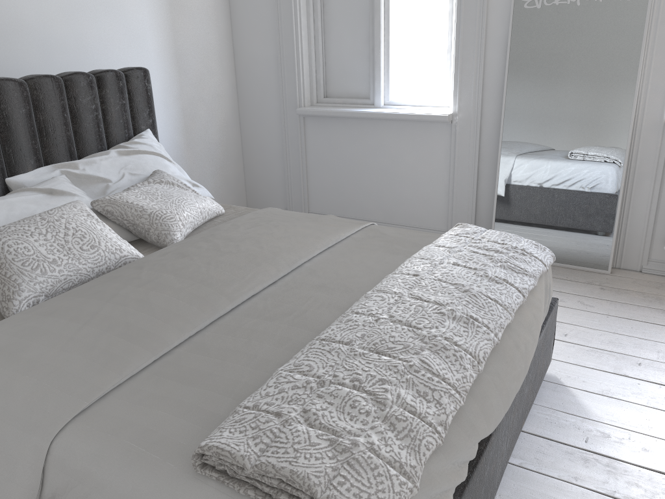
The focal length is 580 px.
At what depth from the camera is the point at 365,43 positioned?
3773 millimetres

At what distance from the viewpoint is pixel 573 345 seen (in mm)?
2469

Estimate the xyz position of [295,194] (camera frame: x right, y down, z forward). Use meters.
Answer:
(-0.27, -0.39, 4.24)

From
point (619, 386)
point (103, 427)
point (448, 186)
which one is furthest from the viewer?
point (448, 186)

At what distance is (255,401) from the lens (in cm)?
117

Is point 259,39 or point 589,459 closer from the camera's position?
point 589,459

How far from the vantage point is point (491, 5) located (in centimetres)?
317

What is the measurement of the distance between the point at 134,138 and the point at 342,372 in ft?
6.70

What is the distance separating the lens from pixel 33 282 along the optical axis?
1741mm

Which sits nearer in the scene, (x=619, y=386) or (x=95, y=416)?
(x=95, y=416)

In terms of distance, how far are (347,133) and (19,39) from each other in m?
1.96

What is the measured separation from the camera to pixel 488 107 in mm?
3354

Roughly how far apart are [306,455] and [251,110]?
354 cm

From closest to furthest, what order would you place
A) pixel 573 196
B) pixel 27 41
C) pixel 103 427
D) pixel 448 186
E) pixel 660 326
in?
pixel 103 427, pixel 660 326, pixel 27 41, pixel 573 196, pixel 448 186

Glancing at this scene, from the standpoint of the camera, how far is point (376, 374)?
4.06 feet

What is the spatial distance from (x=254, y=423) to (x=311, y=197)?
10.4 ft

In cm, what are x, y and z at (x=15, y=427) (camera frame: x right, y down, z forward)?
(-68, 39, 124)

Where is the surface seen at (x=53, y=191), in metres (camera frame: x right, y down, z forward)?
(-1.10, -0.22, 2.27)

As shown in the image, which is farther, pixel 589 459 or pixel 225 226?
pixel 225 226

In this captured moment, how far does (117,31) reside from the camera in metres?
3.29

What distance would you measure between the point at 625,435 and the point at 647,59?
1.91m

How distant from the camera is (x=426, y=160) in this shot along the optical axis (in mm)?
3651

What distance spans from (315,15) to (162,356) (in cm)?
300
